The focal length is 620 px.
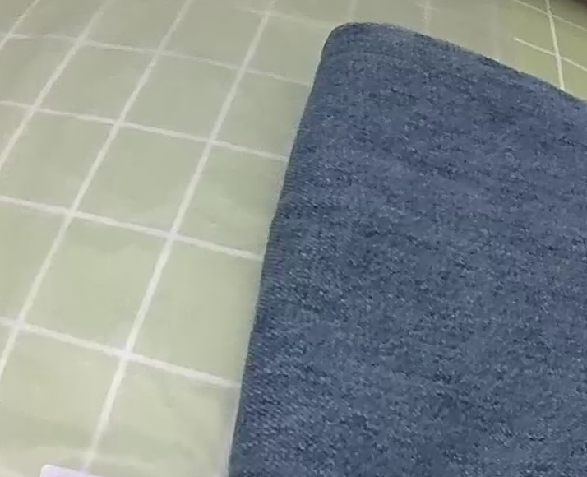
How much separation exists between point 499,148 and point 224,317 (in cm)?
11.8

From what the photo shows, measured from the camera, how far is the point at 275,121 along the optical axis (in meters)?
0.251

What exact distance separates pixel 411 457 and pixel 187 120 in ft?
0.517

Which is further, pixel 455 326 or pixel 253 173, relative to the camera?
pixel 253 173

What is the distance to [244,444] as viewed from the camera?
149mm

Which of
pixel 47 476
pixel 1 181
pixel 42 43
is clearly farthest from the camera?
pixel 42 43

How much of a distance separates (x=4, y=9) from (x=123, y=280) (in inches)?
7.16

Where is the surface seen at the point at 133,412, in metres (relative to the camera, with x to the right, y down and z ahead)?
(-0.048, 0.052, 0.176)

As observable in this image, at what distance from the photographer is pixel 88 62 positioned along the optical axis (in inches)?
10.20

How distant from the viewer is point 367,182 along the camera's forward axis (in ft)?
0.650

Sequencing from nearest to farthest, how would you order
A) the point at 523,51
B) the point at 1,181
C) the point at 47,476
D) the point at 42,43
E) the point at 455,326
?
the point at 47,476 → the point at 455,326 → the point at 1,181 → the point at 42,43 → the point at 523,51

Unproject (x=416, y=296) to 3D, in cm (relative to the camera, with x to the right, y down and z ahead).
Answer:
(3.7, 1.7, 18.4)

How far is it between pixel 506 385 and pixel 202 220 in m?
0.117

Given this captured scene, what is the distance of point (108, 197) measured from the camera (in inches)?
8.60

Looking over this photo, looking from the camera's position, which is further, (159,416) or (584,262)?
(584,262)

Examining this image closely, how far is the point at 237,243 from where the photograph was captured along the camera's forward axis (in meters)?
0.215

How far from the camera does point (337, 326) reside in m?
0.171

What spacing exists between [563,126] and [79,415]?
0.683 feet

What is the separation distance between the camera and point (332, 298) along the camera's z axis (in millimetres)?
176

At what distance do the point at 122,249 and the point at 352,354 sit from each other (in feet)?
0.293

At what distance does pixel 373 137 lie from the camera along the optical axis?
0.208 metres

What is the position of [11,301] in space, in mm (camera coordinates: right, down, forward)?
(-94, 18, 190)
